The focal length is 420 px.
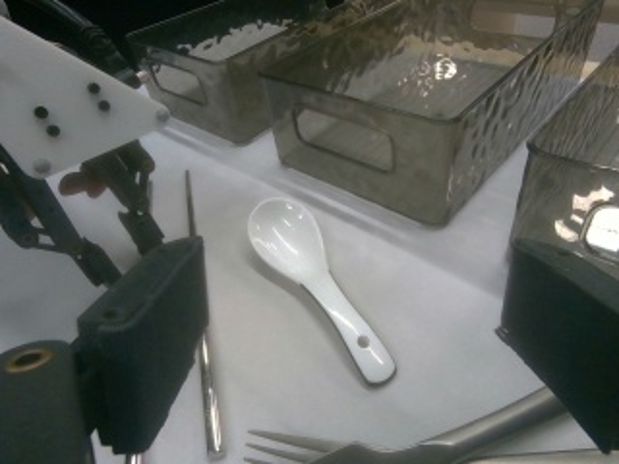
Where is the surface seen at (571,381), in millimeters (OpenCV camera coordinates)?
(48, 28, 76)

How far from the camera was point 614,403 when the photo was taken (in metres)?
0.07

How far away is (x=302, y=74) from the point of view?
329 mm

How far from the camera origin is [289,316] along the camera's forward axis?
23.2 cm

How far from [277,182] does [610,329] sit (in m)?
0.28

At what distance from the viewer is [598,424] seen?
0.231 ft

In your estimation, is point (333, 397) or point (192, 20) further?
point (192, 20)

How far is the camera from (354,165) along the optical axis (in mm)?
280

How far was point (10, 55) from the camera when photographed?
147mm

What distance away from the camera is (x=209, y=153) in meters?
0.38

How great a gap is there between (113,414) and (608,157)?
1.131 ft

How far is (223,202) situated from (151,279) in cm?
24.5

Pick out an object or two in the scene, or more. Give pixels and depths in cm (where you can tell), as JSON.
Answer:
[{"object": "white spoon", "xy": [320, 281], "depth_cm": 24.4}, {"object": "fork", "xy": [411, 451]}]

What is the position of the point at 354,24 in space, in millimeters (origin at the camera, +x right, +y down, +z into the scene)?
(39, -176, 354)

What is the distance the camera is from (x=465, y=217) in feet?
0.89

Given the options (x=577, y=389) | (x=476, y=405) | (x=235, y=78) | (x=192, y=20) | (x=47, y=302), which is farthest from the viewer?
(x=192, y=20)

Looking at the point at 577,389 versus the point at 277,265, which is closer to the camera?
the point at 577,389

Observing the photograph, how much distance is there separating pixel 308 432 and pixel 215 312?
8.9cm
